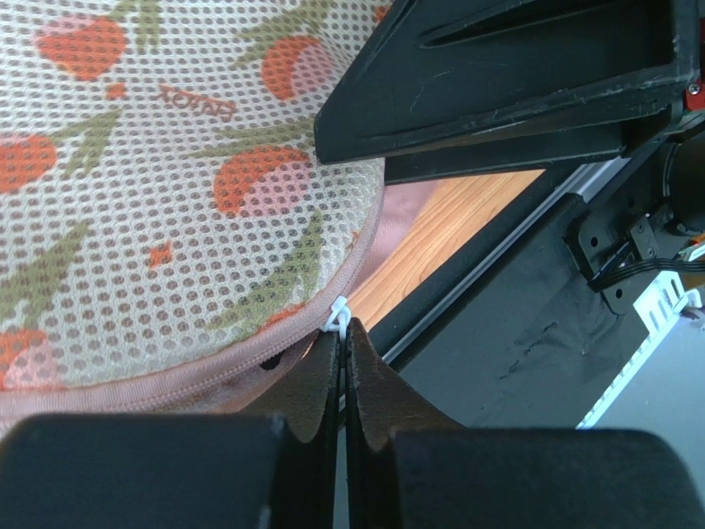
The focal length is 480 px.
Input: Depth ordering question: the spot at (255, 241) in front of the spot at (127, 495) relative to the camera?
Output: no
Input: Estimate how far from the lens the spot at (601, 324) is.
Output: 0.298m
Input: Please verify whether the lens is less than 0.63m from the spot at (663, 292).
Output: yes
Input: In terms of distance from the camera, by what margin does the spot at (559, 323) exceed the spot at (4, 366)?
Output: 0.187m
